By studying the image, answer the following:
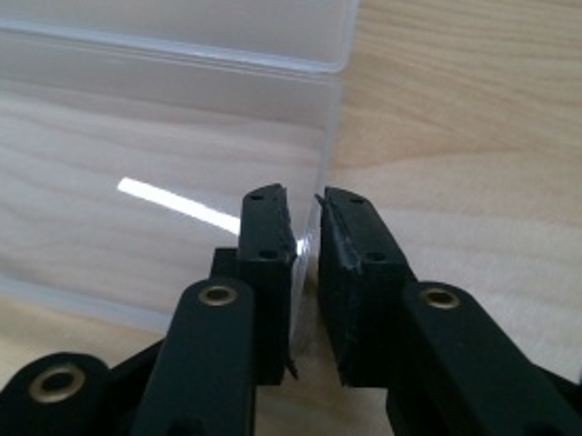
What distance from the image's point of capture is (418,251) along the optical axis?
0.121 m

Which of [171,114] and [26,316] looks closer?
[26,316]

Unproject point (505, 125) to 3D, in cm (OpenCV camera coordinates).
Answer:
(6.4, -2.8, 14.0)

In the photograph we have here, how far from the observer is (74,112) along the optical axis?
0.454 feet

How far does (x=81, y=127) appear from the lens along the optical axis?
0.136 metres

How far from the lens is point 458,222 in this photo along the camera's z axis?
4.91 inches

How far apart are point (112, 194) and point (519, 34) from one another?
142 millimetres

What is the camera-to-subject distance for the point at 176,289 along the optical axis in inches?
4.50

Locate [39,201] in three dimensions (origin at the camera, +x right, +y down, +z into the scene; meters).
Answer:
(-0.071, -0.005, 0.125)

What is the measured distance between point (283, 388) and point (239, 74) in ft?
0.283

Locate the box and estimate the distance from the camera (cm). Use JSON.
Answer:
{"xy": [83, 169], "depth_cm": 12.9}

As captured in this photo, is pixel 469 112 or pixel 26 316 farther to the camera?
pixel 469 112

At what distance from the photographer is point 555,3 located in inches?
6.49

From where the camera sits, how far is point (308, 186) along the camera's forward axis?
0.376ft

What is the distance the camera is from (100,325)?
4.32 inches

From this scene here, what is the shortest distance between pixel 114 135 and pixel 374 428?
106 millimetres

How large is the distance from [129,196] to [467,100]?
0.106 meters

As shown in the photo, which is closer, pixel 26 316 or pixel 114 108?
pixel 26 316
